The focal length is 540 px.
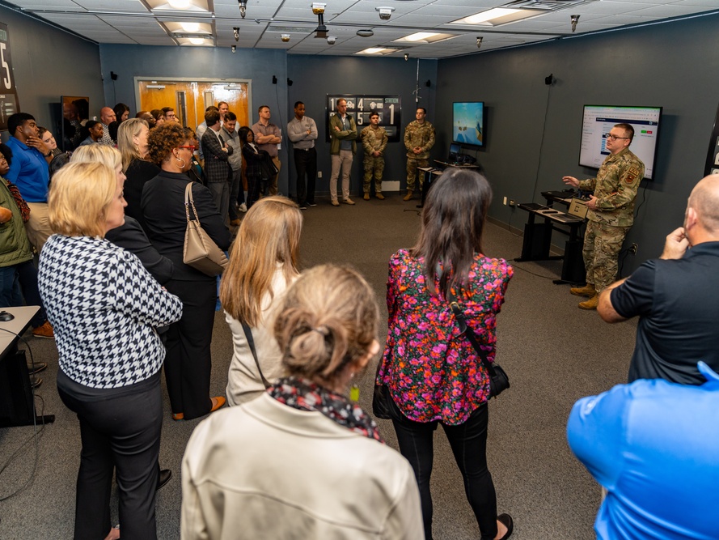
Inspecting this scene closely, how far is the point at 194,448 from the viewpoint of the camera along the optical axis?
0.94 m

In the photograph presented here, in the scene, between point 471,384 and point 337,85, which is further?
point 337,85

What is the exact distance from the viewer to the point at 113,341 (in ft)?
5.24

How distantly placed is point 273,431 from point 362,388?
8.13 ft

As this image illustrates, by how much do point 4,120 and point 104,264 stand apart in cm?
349

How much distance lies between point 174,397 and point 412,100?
7904 millimetres

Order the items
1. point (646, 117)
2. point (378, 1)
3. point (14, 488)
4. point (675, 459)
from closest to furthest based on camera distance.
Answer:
point (675, 459) < point (14, 488) < point (378, 1) < point (646, 117)

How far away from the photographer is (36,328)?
389 cm

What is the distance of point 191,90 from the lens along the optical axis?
8.44 m

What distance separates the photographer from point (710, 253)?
160 cm

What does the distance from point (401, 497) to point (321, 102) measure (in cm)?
895

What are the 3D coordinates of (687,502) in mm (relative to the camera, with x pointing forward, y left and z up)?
(843, -509, -360)

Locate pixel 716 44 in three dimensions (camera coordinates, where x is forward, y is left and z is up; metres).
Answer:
(4.29, -2.81, 1.77)

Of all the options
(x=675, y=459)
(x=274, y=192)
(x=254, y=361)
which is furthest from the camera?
(x=274, y=192)

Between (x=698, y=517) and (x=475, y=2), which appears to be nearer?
(x=698, y=517)

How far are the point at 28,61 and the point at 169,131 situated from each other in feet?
10.9

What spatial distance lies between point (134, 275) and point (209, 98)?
7.65 metres

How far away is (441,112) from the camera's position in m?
9.41

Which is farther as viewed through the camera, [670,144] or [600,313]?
[670,144]

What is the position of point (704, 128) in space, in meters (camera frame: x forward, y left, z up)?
(4.41, -2.80, 1.15)

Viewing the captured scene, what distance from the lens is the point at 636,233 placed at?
16.8ft

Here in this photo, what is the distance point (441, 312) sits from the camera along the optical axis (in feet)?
5.28

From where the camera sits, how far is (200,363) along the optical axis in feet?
9.11
